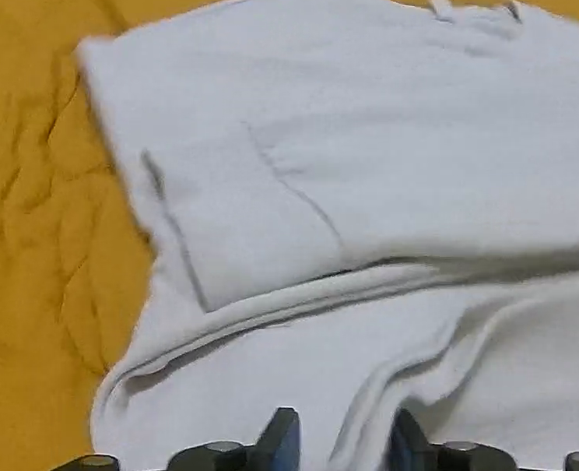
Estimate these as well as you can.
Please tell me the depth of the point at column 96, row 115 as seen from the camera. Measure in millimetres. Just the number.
290
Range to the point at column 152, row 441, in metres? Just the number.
0.166
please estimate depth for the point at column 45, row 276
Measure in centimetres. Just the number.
22.3
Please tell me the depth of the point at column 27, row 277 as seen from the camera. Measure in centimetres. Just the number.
22.1
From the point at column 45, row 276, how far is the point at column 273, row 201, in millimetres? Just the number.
100
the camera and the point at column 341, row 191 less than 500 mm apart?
Yes.
